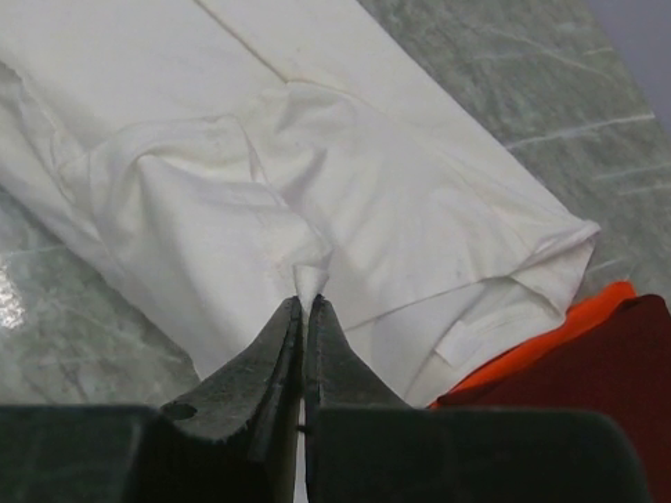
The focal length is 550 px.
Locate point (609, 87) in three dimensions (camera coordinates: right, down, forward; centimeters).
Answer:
(23.5, -14.0, 46.5)

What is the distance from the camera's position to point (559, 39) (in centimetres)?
46.3

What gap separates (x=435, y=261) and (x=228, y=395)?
33.7 centimetres

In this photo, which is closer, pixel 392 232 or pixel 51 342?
pixel 51 342

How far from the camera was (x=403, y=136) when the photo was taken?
417mm

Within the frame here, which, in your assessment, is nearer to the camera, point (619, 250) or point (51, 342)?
point (51, 342)

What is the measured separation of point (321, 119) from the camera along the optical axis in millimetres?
406

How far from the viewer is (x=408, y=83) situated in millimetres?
423

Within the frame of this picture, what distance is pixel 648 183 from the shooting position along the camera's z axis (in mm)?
457

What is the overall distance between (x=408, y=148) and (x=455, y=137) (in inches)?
1.57

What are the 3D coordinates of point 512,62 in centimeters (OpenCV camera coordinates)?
(14.7, -15.7, 45.0)

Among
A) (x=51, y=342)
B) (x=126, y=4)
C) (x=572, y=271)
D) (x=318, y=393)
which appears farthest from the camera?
(x=572, y=271)

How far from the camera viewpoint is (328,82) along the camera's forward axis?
0.412 metres

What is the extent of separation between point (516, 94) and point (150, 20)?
29.2 centimetres

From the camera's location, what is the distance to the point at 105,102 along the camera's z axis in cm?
37.6

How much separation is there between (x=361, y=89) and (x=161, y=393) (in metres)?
0.263

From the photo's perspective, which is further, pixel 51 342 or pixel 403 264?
pixel 403 264

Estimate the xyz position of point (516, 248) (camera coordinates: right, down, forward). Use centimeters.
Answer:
(13.6, -0.3, 41.0)

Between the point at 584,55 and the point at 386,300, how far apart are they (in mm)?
279

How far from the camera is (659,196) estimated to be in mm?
457

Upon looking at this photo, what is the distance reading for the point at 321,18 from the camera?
419 mm

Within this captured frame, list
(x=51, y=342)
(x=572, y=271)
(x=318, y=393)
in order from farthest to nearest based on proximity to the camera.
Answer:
(x=572, y=271) > (x=51, y=342) > (x=318, y=393)

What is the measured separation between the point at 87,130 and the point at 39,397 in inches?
7.07
